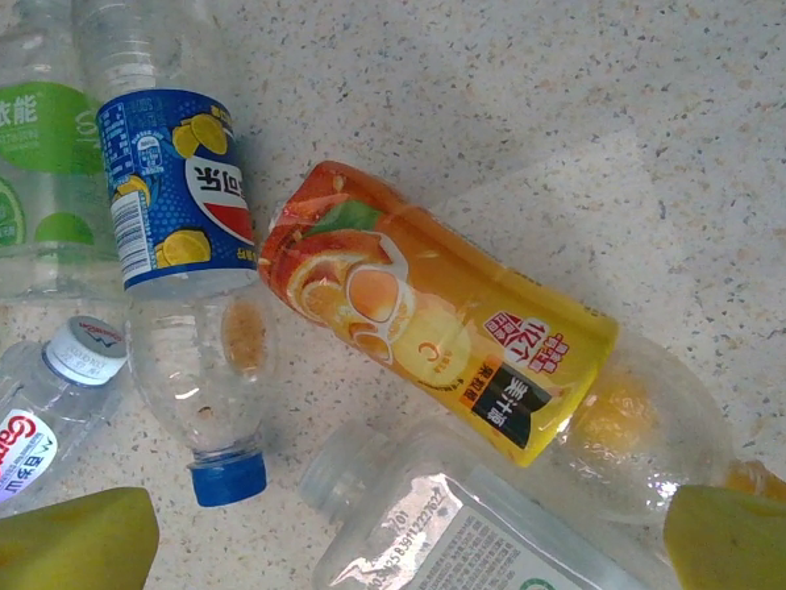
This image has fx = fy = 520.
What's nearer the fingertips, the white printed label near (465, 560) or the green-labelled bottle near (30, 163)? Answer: The white printed label.
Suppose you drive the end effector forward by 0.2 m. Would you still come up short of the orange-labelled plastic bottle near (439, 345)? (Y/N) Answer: N.
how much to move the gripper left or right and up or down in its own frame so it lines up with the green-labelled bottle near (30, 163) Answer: 0.165 m left; 0.035 m up.
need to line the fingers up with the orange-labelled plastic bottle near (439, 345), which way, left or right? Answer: Right.
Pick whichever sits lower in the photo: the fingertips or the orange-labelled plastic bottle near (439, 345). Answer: The fingertips.
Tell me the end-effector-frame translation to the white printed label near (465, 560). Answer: 0.020 m right; 0.079 m down; 0.054 m forward.
